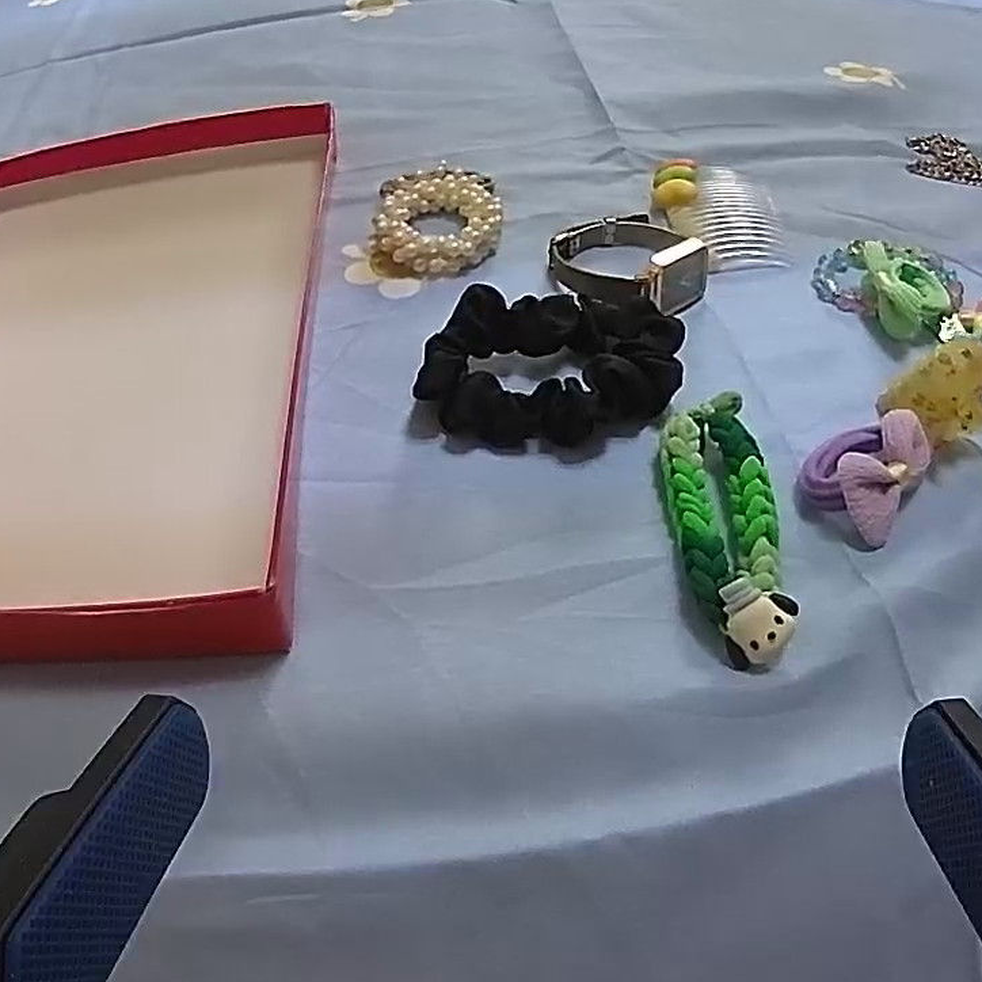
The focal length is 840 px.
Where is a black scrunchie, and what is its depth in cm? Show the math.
Position in the image: (628, 349)
Opposite edges: (423, 359), (680, 384)
Span in pixels = √((680 − 423)² + (384 − 359)²) = 258 px
Actual span ≈ 8.5 cm
Depth = focal length × actual span ÷ span in pixels = 840 × 8.5 ÷ 258 = 27.7 cm
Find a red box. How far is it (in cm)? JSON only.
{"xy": [48, 452], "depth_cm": 26.4}
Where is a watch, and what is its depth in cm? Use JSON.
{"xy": [673, 281], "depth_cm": 31.5}
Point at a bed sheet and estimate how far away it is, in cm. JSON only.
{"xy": [529, 905], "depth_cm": 17.8}
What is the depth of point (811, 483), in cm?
25.3
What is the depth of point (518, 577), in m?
0.238
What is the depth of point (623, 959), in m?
0.174
